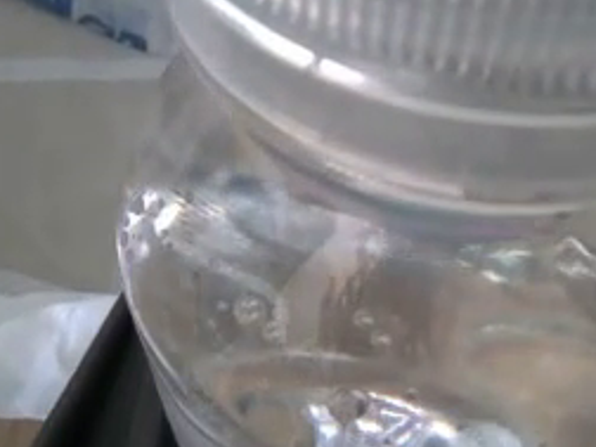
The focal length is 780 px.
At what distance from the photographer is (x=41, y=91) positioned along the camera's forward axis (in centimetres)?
28.3

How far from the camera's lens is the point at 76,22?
30.1cm

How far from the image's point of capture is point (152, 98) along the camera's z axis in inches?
12.50

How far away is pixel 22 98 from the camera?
0.277 metres

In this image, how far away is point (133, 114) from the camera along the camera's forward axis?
12.14 inches

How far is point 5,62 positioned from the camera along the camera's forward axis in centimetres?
27.7

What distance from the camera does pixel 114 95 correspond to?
30.5 cm
